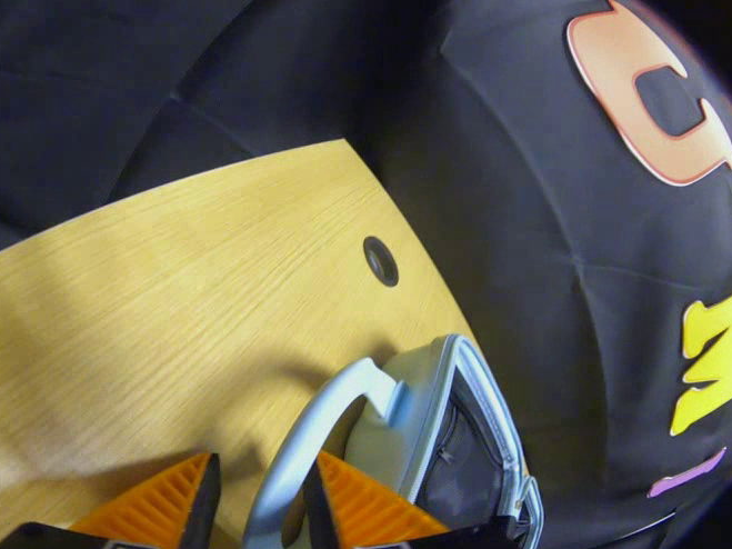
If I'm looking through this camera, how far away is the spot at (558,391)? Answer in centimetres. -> About 49 centimetres
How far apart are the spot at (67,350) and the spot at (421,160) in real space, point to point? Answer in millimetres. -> About 394 millimetres
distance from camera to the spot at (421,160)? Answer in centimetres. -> About 39 centimetres
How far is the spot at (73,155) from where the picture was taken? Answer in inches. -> About 13 inches
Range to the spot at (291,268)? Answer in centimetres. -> About 21 centimetres
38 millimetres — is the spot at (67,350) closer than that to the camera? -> No
